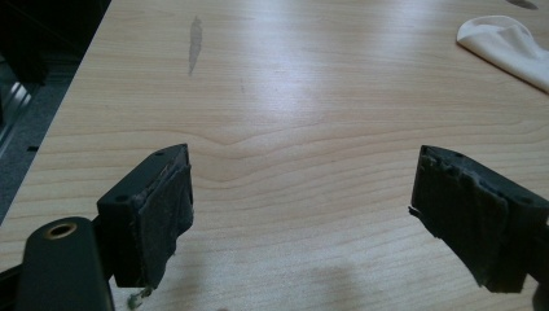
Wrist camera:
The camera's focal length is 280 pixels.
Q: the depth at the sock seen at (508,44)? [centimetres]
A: 26.8 cm
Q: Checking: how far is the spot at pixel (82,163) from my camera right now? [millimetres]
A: 134 mm
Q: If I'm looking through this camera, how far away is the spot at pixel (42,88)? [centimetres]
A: 108.9 cm
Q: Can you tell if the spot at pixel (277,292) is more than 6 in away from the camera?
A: no
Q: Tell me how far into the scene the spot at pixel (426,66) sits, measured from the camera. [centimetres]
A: 24.6 cm
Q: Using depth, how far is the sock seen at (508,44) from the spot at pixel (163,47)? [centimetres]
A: 31.4 cm
